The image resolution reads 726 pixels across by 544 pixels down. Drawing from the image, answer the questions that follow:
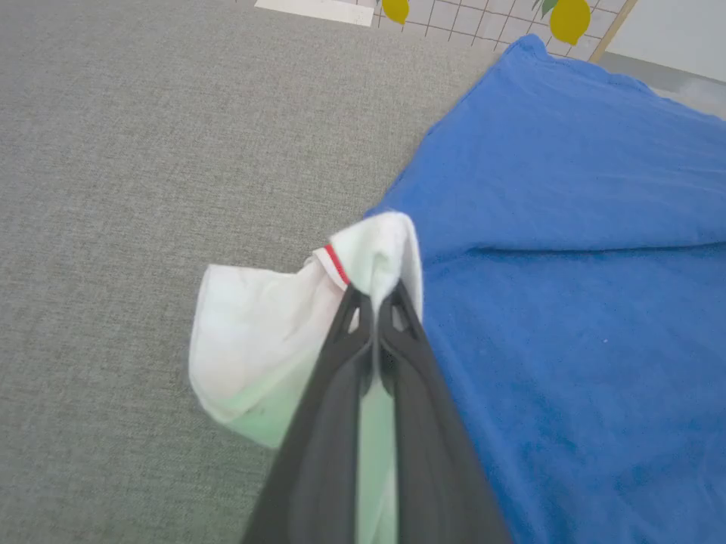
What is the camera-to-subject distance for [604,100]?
24.3cm

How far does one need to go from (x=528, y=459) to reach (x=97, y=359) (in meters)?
0.164

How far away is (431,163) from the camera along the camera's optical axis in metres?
0.194

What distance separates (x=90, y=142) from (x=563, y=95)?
0.947ft

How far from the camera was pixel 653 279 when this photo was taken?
17.6cm

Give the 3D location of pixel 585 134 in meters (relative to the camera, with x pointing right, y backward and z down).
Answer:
(0.138, -0.222, -0.086)

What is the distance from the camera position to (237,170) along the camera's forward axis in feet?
0.610

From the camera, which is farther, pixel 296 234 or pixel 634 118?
pixel 634 118

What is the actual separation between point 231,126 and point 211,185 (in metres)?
0.043

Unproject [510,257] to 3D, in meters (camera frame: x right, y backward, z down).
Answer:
(0.071, -0.175, -0.007)

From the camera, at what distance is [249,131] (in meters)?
0.200

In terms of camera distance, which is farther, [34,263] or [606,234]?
[606,234]

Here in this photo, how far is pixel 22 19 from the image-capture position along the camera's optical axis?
9.51 inches

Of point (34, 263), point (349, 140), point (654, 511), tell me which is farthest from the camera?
point (349, 140)

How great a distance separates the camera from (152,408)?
13.4 centimetres

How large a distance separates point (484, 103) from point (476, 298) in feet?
0.458

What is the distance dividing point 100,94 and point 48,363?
15.7 centimetres

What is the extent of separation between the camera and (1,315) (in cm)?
14.1

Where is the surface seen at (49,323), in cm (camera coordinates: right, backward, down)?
(-12.4, -14.2, 2.0)

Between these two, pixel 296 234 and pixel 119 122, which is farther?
pixel 119 122

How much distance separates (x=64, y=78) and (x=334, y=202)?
0.610 feet

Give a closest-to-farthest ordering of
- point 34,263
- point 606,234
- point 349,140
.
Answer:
1. point 34,263
2. point 606,234
3. point 349,140

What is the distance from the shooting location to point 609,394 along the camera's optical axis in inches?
5.72
